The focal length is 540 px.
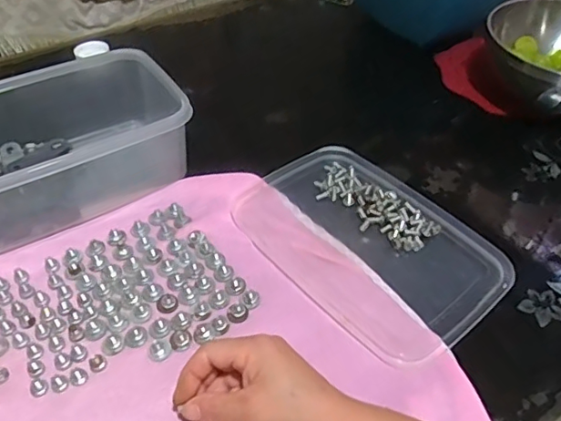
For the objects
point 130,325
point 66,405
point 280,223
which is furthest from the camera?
point 280,223

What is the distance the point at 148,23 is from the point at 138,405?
59.9 centimetres

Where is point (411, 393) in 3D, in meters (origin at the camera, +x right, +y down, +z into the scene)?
(0.099, 0.138, 0.416)

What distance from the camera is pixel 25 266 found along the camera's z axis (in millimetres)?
489

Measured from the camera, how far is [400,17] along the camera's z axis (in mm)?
731

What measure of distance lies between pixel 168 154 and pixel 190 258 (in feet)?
0.420

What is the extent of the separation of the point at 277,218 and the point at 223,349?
0.587 feet

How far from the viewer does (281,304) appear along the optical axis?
470 mm

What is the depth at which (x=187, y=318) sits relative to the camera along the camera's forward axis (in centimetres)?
45.5

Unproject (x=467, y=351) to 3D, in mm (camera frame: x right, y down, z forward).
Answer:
(150, 112, 436)

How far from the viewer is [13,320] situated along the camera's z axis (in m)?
0.455

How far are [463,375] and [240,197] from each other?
0.260m

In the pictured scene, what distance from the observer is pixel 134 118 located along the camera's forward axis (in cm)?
62.5

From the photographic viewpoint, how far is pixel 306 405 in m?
0.357

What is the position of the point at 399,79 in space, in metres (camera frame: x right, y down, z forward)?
(0.167, -0.184, 0.750)

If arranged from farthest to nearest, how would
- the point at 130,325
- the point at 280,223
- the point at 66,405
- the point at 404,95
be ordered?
1. the point at 404,95
2. the point at 280,223
3. the point at 130,325
4. the point at 66,405

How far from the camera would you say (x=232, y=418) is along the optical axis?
0.366 m

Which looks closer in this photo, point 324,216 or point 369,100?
point 324,216

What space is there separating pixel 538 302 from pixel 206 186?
331 millimetres

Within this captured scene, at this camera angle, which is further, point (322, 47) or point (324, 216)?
point (322, 47)

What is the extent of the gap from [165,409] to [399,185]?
312mm

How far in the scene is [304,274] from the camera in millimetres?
490

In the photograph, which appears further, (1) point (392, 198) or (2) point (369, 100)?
(2) point (369, 100)
